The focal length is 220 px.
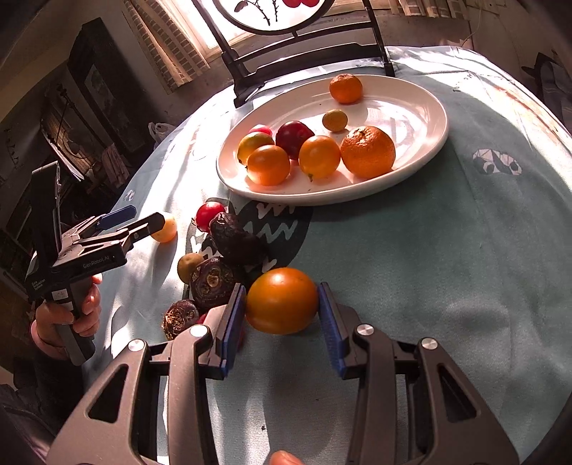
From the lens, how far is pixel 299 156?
0.578 feet

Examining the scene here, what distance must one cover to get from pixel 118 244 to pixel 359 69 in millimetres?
503

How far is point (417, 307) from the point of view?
104 mm

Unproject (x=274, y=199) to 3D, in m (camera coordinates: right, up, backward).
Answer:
(-0.006, 0.024, -0.153)

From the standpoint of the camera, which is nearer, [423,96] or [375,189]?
[375,189]

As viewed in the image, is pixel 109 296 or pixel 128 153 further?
pixel 128 153

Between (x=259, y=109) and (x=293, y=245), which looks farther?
(x=259, y=109)

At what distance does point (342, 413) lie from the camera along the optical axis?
0.086 m

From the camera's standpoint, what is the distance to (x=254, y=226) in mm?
197

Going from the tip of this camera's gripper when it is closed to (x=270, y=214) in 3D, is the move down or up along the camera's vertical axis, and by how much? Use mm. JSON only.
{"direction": "up", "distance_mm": 53}

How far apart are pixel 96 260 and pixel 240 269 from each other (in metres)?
0.124

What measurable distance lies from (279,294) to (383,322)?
6.2 centimetres

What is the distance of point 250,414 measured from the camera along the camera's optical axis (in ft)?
0.338

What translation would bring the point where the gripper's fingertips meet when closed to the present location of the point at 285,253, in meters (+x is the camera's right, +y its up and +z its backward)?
(0.001, 0.021, -0.039)

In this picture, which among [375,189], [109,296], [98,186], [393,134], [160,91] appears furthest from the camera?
[98,186]

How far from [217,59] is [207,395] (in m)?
1.391

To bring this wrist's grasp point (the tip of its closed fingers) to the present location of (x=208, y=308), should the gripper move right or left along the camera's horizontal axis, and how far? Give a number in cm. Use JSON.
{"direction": "left", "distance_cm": 5.6}

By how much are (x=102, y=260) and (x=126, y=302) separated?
0.383ft

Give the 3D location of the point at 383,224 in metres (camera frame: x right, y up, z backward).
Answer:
(0.070, 0.006, -0.143)

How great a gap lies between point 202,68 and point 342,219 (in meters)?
1.274

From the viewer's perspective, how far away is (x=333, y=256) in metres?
0.147

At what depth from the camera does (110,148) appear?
140.0cm

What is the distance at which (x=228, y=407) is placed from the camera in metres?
0.110

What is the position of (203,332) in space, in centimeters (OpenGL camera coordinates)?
(-3.0, -3.8, -7.5)

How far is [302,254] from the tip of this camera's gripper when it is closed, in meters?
0.040

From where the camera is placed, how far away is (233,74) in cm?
42.5

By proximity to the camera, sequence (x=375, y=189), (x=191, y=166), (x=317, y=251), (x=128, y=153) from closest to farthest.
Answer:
(x=375, y=189)
(x=317, y=251)
(x=191, y=166)
(x=128, y=153)
